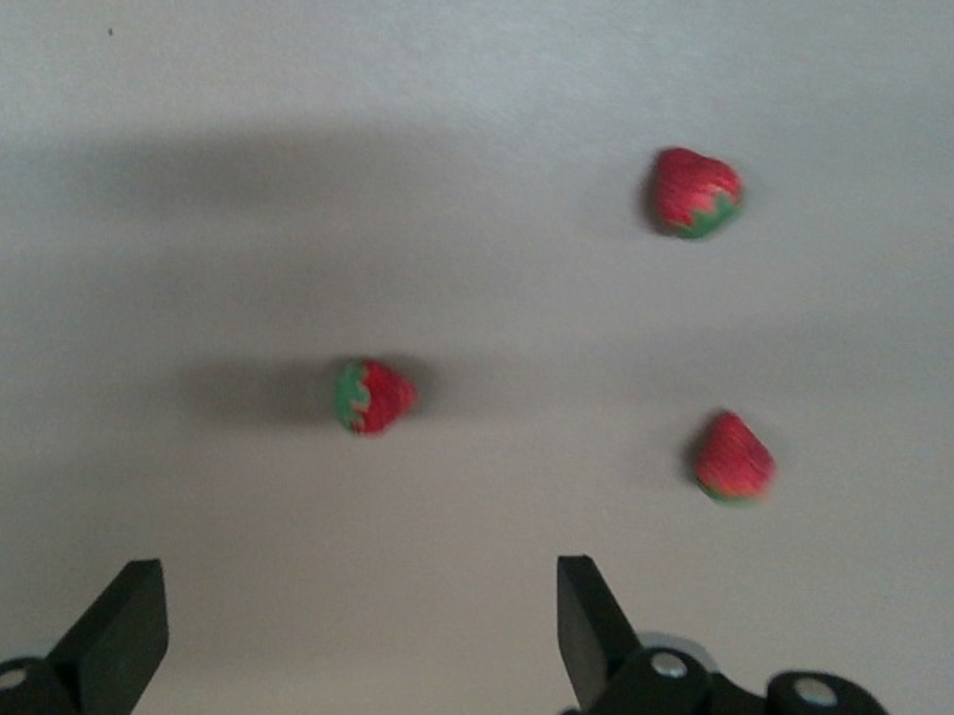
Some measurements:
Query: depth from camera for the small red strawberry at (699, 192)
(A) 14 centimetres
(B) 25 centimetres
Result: B
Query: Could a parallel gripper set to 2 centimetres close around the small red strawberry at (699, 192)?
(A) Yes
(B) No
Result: B
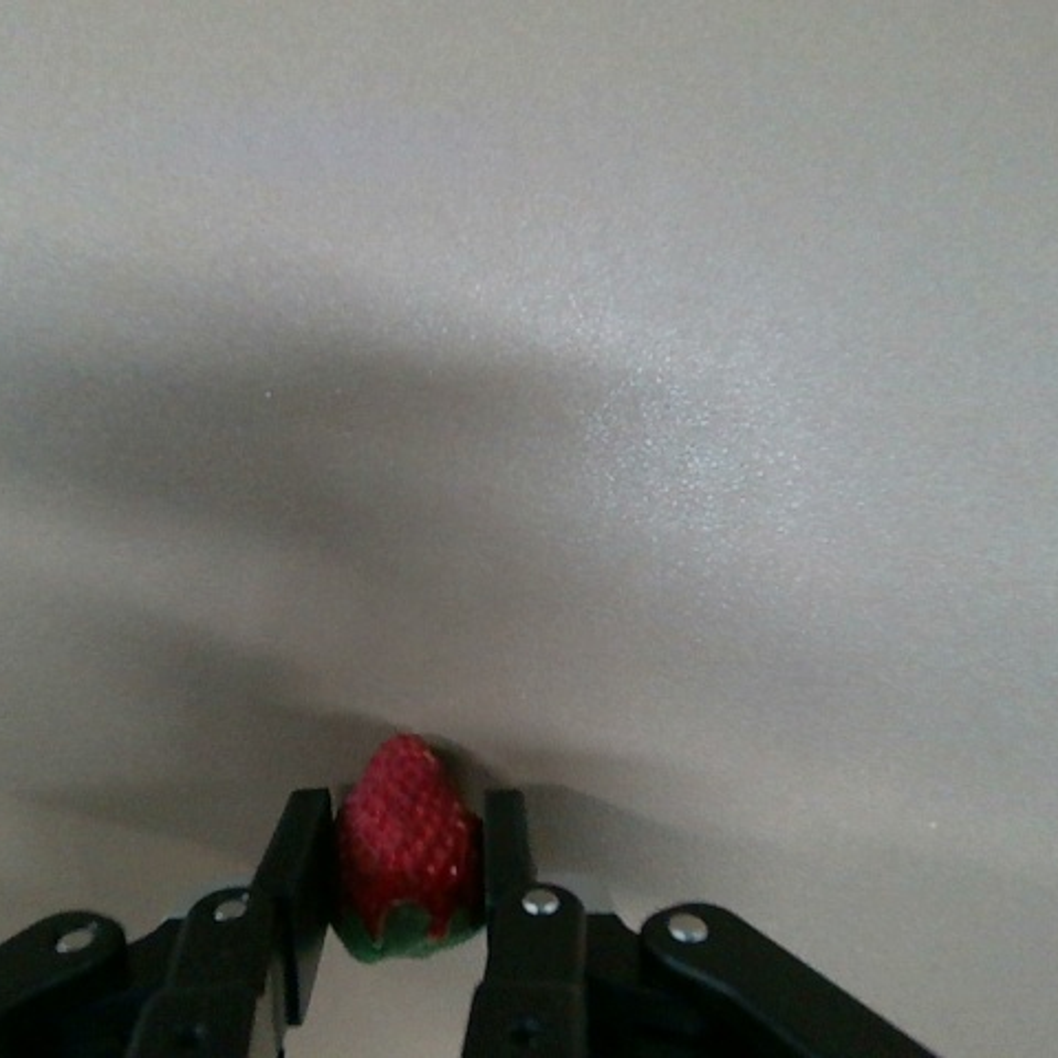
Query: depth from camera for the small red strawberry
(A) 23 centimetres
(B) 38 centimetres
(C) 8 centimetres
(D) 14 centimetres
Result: D
